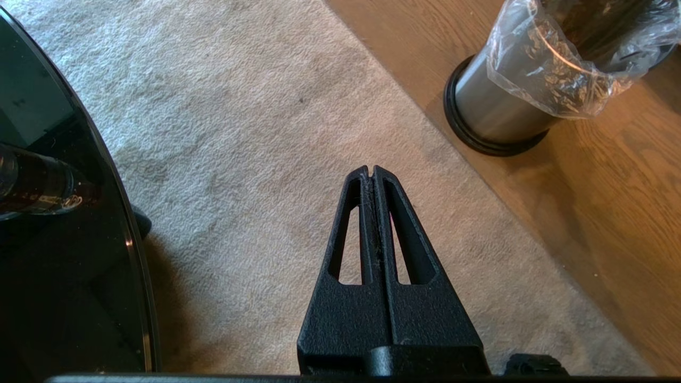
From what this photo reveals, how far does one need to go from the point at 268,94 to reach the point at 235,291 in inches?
15.99

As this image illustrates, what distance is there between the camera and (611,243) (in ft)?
2.27

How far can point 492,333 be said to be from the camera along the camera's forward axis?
66.0cm

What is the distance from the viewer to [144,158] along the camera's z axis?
70.6 centimetres

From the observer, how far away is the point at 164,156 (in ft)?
2.32

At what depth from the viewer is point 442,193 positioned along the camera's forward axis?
704 mm

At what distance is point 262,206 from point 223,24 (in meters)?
0.42

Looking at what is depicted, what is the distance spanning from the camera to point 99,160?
25.3 cm

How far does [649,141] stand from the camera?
727 mm

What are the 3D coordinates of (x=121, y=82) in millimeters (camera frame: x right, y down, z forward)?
(-462, -250, 734)

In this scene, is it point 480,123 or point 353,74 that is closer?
point 480,123

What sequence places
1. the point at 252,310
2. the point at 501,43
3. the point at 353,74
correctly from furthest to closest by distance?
1. the point at 353,74
2. the point at 252,310
3. the point at 501,43

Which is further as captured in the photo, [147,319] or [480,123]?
[480,123]

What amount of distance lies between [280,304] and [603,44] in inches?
26.70

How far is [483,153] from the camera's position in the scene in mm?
720

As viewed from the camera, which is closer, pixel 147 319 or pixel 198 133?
pixel 147 319

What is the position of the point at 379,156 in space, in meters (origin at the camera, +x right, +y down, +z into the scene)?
(0.083, -0.089, 0.715)

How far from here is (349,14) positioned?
2.545 ft

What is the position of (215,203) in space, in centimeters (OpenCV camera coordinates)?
(-24.6, 0.8, 69.2)

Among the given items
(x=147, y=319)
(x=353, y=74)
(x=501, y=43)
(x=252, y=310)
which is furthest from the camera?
(x=353, y=74)

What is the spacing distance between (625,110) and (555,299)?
0.44 metres

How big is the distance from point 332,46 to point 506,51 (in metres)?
0.41

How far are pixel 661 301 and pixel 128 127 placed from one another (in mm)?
1126
